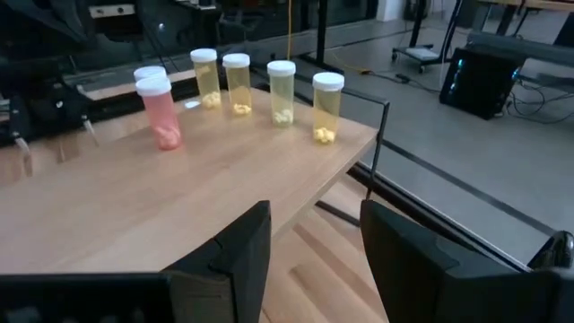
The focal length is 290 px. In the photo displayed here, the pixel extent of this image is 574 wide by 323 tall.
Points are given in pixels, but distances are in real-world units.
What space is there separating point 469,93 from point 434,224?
275.1 cm

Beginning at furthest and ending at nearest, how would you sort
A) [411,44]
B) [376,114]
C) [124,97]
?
[411,44], [376,114], [124,97]

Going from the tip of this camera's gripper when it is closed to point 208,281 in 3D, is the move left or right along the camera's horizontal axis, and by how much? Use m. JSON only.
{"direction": "left", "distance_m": 0.024}

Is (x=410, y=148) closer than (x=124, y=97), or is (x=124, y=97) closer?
(x=124, y=97)

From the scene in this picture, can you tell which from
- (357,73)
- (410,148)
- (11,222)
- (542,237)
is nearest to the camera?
(11,222)

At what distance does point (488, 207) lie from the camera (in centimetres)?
168.6

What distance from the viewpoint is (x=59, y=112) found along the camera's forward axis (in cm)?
55.9

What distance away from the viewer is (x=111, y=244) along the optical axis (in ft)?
0.628

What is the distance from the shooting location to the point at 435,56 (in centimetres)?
344.8

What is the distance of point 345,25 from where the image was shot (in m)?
5.247

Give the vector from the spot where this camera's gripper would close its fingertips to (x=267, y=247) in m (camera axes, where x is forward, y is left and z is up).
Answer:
(-0.016, 0.019, -0.009)

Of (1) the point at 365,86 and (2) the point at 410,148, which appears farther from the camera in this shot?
(1) the point at 365,86

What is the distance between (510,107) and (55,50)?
3423 millimetres

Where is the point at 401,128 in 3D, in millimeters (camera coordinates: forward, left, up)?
(2411, -901, 272)

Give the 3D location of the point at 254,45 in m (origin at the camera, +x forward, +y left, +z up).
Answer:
(3.962, 0.534, 1.590)

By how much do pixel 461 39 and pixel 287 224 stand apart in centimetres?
436.8

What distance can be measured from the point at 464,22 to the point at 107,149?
14.148 ft

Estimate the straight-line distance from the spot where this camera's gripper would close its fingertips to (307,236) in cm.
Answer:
28.4

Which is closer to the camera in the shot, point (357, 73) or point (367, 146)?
point (367, 146)

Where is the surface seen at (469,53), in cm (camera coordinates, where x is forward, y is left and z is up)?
(251.2, -154.2, 94.4)

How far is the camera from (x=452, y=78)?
271.8cm

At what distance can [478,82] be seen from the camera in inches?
99.52

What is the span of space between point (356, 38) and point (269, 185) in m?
5.046

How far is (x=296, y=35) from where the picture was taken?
459.6cm

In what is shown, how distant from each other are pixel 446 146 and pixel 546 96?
168.1 centimetres

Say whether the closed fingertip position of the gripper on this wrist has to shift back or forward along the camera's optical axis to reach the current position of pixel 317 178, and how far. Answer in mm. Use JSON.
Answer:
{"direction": "forward", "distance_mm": 138}

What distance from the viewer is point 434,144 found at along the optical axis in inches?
87.49
